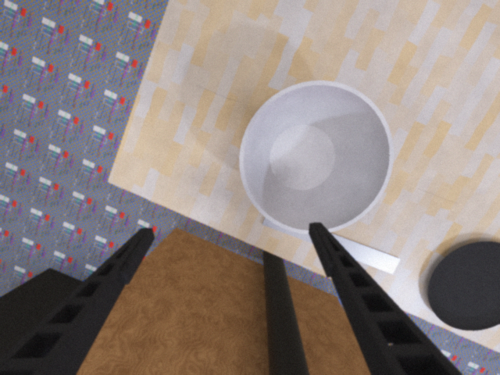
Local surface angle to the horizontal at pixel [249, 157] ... 72 degrees
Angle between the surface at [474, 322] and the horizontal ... 27 degrees
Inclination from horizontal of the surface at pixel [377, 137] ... 79 degrees
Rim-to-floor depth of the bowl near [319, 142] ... 75 mm
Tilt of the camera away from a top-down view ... 10 degrees
